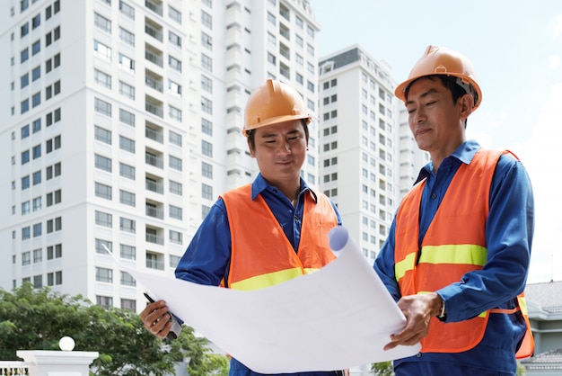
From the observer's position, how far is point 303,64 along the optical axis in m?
40.8

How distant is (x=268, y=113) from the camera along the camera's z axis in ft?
7.13

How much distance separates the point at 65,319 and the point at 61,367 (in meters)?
10.6

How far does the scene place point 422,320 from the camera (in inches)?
54.6

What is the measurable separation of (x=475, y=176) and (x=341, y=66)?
47.9 metres

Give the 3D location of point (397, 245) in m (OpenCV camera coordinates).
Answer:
(0.36, 0.18, 2.04)

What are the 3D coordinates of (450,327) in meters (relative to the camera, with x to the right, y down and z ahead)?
(0.44, 0.37, 1.73)

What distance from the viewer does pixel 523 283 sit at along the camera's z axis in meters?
1.58

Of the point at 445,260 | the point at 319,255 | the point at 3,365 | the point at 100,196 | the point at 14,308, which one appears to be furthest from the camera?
the point at 100,196

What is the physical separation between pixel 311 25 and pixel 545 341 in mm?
23390

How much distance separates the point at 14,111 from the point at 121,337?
15292 millimetres

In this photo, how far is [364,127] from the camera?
1868 inches

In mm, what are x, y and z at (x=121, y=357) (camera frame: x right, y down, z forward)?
(-4512, 4792, 18672)

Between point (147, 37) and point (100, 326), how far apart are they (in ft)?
50.2

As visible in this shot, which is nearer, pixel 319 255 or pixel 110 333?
pixel 319 255

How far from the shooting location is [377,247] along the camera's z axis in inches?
1869

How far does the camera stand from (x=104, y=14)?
27.6 meters

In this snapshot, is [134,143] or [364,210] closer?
[134,143]

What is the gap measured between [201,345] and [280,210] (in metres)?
18.8

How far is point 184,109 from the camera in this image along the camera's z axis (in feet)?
103

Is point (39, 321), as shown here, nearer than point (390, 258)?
No

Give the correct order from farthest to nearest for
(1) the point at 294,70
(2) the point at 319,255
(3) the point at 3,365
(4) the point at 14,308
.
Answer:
(1) the point at 294,70, (4) the point at 14,308, (3) the point at 3,365, (2) the point at 319,255

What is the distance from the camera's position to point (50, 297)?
19922 millimetres
